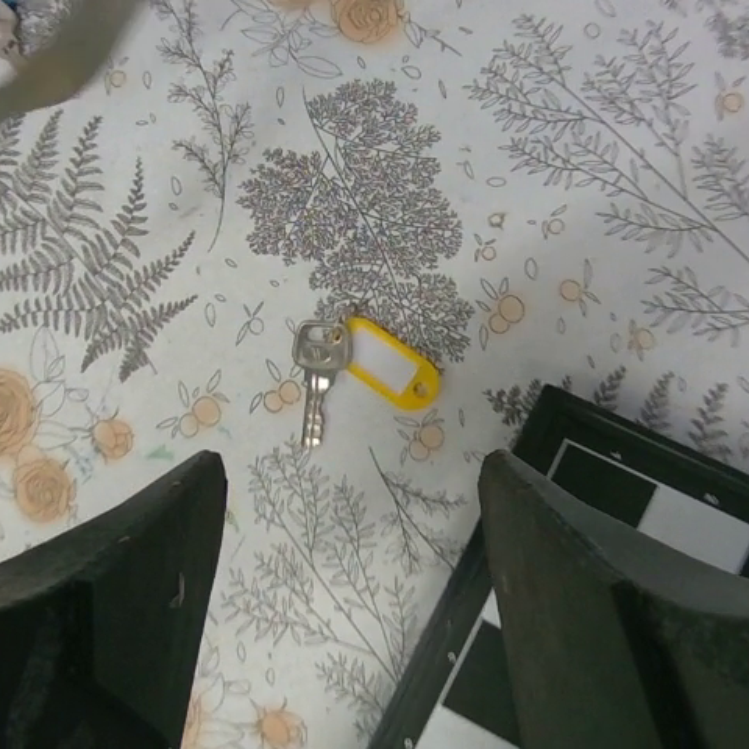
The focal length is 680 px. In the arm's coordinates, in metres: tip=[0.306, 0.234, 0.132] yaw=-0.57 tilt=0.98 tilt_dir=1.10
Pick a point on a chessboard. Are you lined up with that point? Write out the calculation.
Chessboard: at (704, 507)
Where the gripper would land if lowered vertically: (400, 457)
Gap right in the image ≈ 0.108 m
Gap up in the image ≈ -0.017 m
Image right, in the arm's axes = (cos(yaw), sin(yaw)) = (cos(-0.57), sin(-0.57)) = (0.842, -0.540)
Image up, in the arm's axes = (-sin(yaw), cos(yaw)) = (0.540, 0.842)
Move = gap right · image right + gap up · image up = 0.108 · (0.842, -0.540) + (-0.017) · (0.540, 0.842) = (0.082, -0.073) m
New position = tip + move = (0.306, 0.234) + (0.082, -0.073) = (0.388, 0.161) m
Distance to move = √(0.082² + (-0.073)²) = 0.110 m
Lined up (within 0.02 m)? 0.110 ≥ 0.02, so no
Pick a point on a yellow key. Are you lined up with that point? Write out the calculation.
Yellow key: at (390, 367)
Where the gripper would land if lowered vertically: (400, 457)
Gap right in the image ≈ -0.004 m
Gap up in the image ≈ 0.036 m
Image right, in the arm's axes = (cos(yaw), sin(yaw)) = (cos(-0.57), sin(-0.57)) = (0.842, -0.540)
Image up, in the arm's axes = (-sin(yaw), cos(yaw)) = (0.540, 0.842)
Move = gap right · image right + gap up · image up = -0.004 · (0.842, -0.540) + 0.036 · (0.540, 0.842) = (0.016, 0.032) m
New position = tip + move = (0.306, 0.234) + (0.016, 0.032) = (0.322, 0.266) m
Distance to move = √(0.016² + 0.032²) = 0.036 m
Lined up (within 0.02 m)? 0.036 ≥ 0.02, so no
